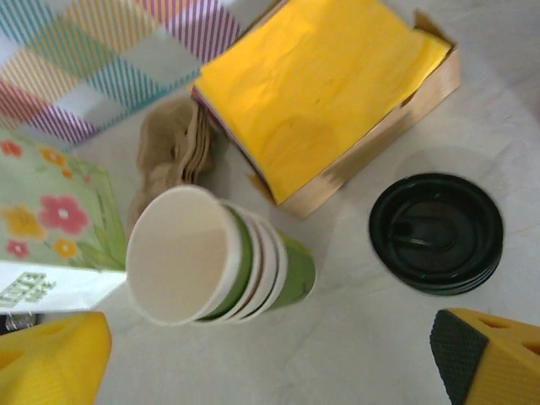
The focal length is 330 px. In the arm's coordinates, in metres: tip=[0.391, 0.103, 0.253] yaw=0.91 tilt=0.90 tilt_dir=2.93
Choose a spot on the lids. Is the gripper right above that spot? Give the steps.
Lids: pixel (436, 232)
Spot straight below the gripper: (402, 316)
Offset right in the picture ≈ 0.039 m
Offset up in the picture ≈ 0.063 m
Picture right, in the arm's axes = (cos(yaw), sin(yaw)) = (cos(0.91), sin(0.91)) = (0.614, 0.790)
Picture up, in the arm's axes = (-sin(yaw), cos(yaw)) = (-0.790, 0.614)
Move = offset right * picture right + offset up * picture up = 0.039 * (0.614, 0.790) + 0.063 * (-0.790, 0.614) = (-0.026, 0.069) m
Target = tip + move = (0.391, 0.103) + (-0.026, 0.069) = (0.365, 0.172) m
Distance to move = sqrt((-0.026)^2 + 0.069^2) = 0.074 m
Lined up (within 0.02 m)? 0.074 >= 0.02, so no
